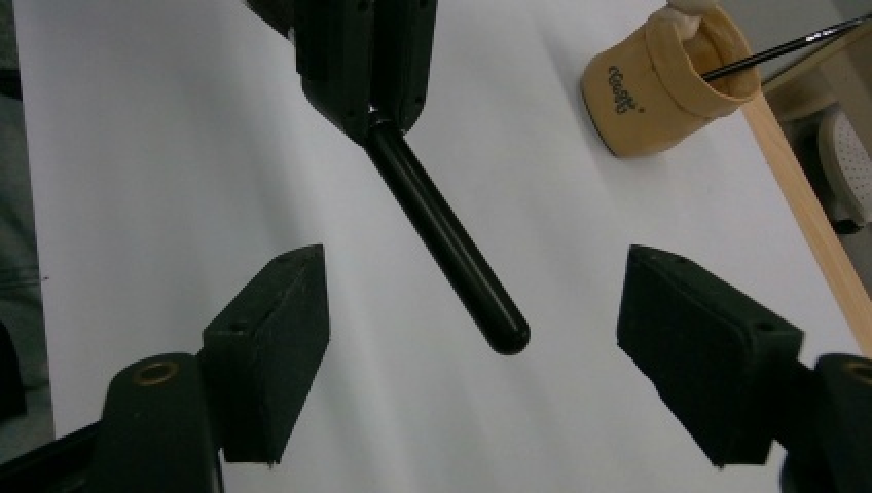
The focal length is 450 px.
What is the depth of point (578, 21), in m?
0.353
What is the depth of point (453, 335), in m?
0.226
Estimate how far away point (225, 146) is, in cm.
21.4
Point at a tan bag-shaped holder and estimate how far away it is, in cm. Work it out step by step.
Position in the image: (652, 101)
Edge pixels: (639, 28), (696, 128)
Apparent size = √((696 - 639)² + (128 - 28)²) = 115 px
Physical size ≈ 7.2 cm
Depth = focal length × physical size / apparent size = 450 × 7.2 / 115 = 28.2 cm
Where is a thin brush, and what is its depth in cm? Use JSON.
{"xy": [833, 31], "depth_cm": 25.9}
